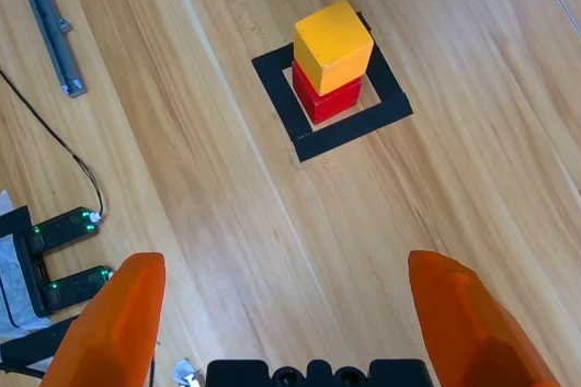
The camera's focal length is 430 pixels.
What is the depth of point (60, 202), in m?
0.365
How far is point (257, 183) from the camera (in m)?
0.356
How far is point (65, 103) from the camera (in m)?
0.376
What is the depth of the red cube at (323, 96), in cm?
34.7
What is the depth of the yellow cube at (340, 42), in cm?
29.2
